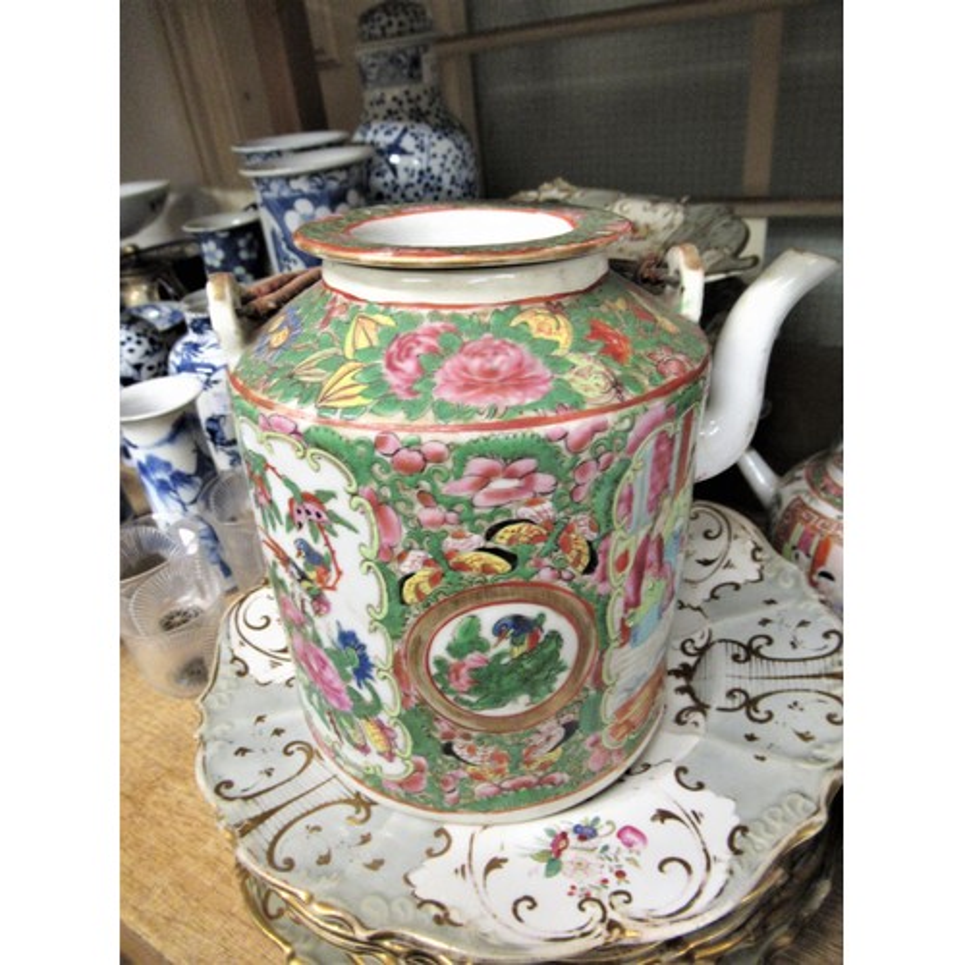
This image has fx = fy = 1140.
Let's figure out how wide the canton enamel teapot located at column 487, row 491 is.
170 mm
Give the depth of the canton enamel teapot located at column 487, row 491 relative to the camera.
296 mm
